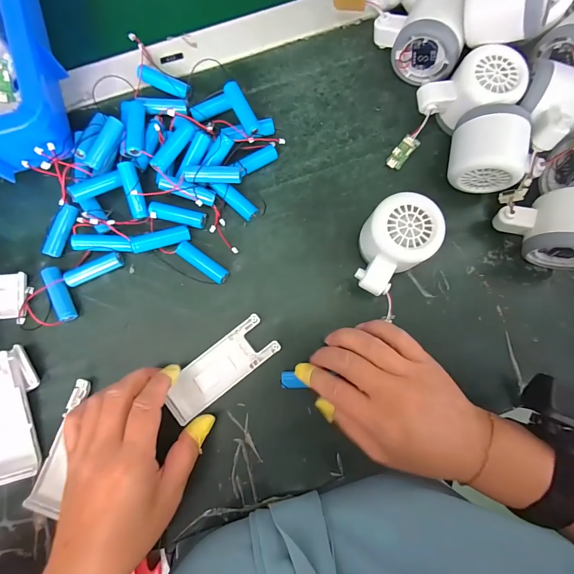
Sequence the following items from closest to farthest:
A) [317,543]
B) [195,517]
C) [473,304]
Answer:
[317,543] → [195,517] → [473,304]

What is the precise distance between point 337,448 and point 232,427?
9.4 cm

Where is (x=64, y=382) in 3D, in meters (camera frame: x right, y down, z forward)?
(-0.198, 0.085, 0.287)

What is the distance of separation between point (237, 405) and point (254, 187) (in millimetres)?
203

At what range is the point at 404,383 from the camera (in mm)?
224

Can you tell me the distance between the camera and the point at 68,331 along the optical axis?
0.291 metres

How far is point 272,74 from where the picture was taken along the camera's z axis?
329mm

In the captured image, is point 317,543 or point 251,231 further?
point 251,231

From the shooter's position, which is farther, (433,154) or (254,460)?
(433,154)

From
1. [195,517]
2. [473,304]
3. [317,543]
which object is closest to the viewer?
[317,543]

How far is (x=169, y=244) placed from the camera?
0.294 metres

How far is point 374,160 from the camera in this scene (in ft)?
1.046

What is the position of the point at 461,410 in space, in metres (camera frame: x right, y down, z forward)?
(0.127, 0.090, 0.237)

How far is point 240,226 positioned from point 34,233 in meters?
0.194

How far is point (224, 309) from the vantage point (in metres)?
0.298

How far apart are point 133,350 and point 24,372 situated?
0.088 meters

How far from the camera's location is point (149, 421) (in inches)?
8.98

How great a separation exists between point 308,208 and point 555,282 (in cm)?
24.0

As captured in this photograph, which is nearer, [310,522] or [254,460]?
[310,522]

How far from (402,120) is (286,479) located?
0.354 meters

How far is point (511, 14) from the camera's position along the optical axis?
25.5 cm

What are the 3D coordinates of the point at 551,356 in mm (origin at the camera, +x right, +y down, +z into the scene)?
(238, 63, 293)

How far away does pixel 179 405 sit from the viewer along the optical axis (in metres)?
0.280
